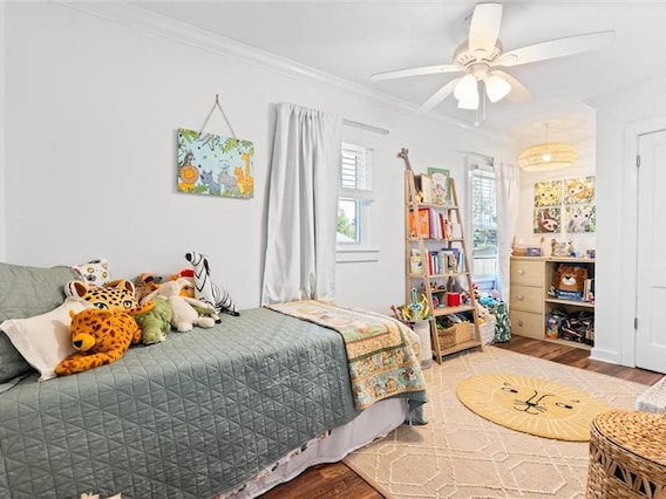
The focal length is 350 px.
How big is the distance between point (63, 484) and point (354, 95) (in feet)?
10.1

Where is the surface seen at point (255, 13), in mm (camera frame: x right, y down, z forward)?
(-468, -1417, 2117)

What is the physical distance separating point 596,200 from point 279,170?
2970mm

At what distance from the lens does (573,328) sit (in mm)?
3884

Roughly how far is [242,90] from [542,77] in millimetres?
2399

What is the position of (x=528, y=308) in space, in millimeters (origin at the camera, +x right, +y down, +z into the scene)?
(2338, 710, 4219)

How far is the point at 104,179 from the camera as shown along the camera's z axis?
206 cm

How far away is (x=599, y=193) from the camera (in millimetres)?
3293

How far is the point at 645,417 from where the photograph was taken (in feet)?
3.62

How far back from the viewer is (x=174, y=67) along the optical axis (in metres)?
2.27

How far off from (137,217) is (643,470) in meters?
2.49

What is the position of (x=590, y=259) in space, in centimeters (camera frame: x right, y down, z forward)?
(272, 11, 372)

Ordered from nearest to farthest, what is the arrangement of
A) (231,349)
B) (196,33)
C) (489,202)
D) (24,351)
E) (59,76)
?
1. (24,351)
2. (231,349)
3. (59,76)
4. (196,33)
5. (489,202)

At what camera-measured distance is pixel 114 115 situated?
2.08 meters

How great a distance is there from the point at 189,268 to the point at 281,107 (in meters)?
1.36

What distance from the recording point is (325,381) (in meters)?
1.74

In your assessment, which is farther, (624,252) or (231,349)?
(624,252)

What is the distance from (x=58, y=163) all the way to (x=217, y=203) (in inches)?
34.8

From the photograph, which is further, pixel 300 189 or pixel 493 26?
pixel 300 189

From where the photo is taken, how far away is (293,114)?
2714mm

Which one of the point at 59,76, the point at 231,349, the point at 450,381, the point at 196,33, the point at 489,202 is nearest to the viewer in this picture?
the point at 231,349

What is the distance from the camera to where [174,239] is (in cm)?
229

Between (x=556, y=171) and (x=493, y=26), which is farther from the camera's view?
(x=556, y=171)
